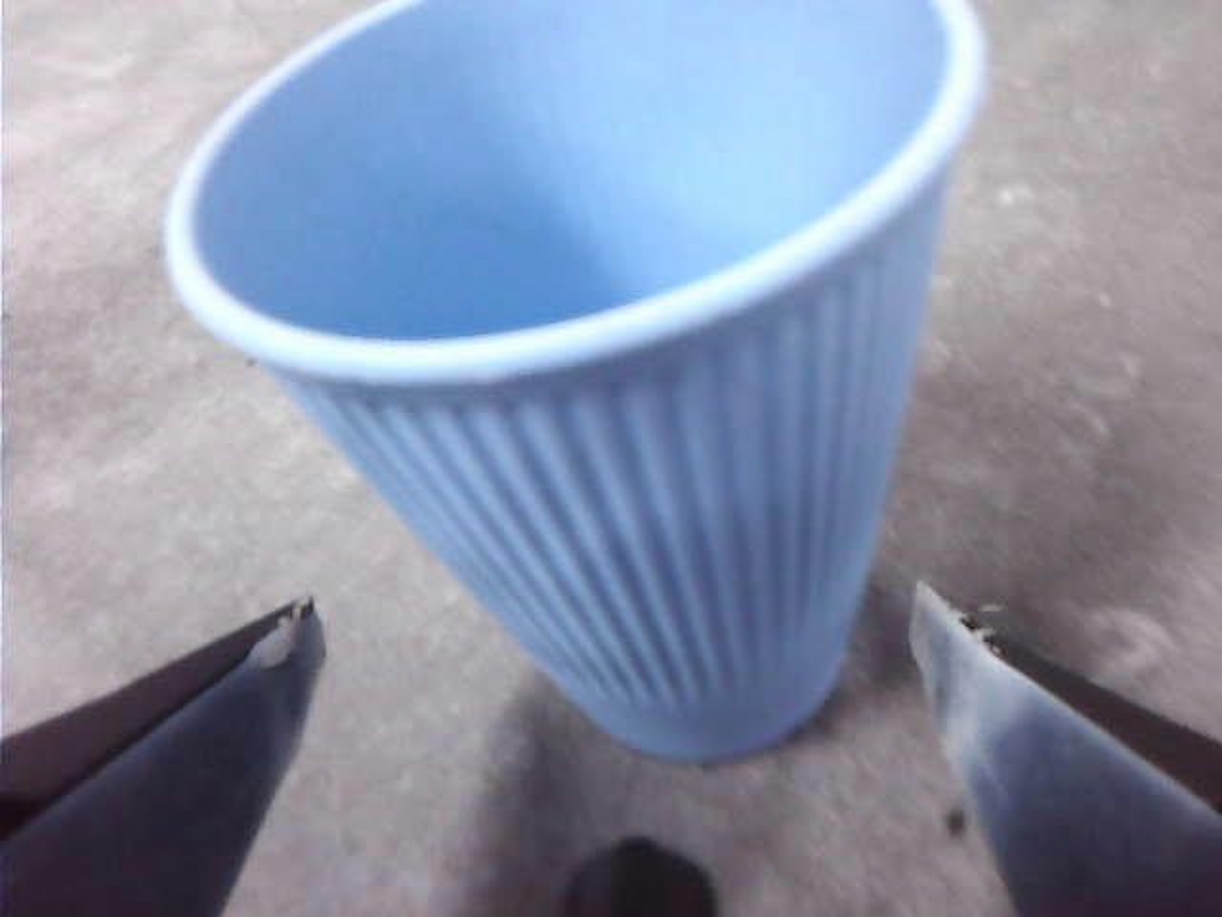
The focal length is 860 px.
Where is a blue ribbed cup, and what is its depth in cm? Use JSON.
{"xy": [583, 268], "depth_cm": 14.4}
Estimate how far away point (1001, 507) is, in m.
0.17
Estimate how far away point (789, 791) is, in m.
0.14
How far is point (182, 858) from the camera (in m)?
0.10
